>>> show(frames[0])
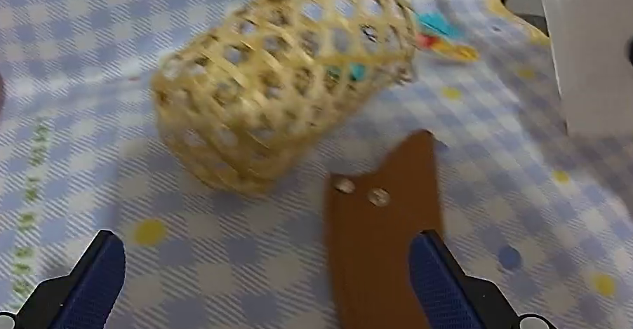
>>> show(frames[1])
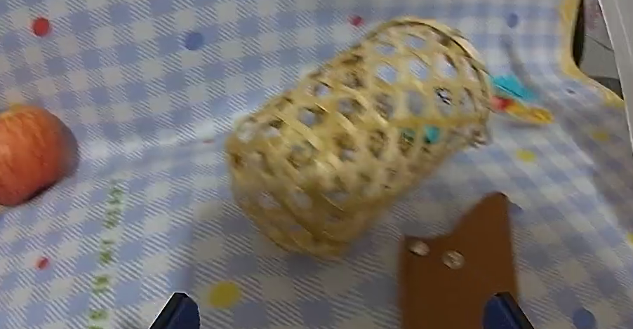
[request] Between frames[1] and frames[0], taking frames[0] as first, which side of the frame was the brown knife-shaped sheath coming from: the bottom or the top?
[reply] the top
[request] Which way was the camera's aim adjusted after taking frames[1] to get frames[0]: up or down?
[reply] down
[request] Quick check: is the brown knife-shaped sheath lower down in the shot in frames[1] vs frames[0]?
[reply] yes
